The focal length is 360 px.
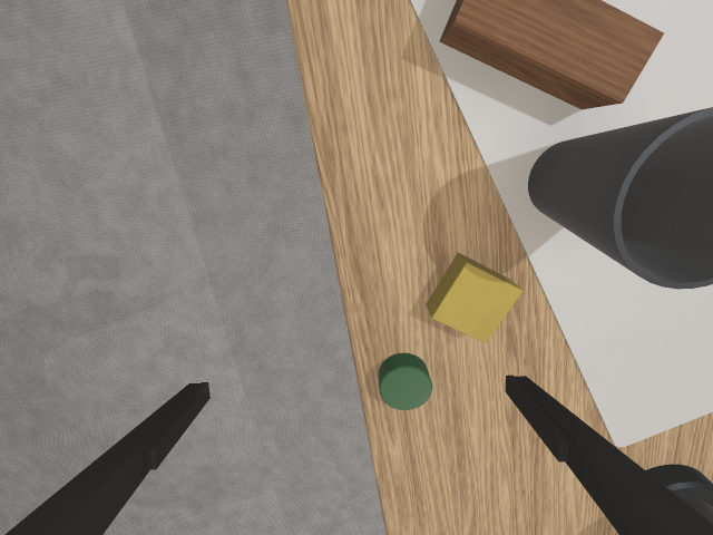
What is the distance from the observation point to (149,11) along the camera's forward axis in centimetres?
82.9

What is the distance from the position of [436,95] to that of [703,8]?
16.8cm

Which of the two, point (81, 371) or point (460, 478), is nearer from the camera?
point (460, 478)

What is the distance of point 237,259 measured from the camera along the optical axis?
1.021 meters

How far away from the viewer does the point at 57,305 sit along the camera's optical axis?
107.5 centimetres

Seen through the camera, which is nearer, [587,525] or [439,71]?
[439,71]

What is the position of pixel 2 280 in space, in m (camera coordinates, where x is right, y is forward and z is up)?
(-1.041, 1.050, -0.038)

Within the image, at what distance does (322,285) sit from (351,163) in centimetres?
80.7

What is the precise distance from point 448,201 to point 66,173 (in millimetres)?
1103

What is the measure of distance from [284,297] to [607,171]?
96.3cm

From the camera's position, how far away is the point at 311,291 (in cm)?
105.1

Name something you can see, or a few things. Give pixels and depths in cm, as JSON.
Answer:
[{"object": "block", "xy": [472, 298], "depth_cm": 26.0}, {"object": "cup", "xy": [652, 202], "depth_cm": 21.4}, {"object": "cylinder", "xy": [404, 381], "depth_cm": 28.9}]

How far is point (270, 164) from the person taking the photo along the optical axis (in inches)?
36.85

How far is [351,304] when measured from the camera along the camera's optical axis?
0.953ft

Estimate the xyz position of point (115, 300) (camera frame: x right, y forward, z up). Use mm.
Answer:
(-721, 1067, -98)

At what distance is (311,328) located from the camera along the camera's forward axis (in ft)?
3.578

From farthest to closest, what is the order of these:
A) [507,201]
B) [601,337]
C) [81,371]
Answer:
[81,371]
[601,337]
[507,201]

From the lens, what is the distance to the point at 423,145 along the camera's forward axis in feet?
0.821
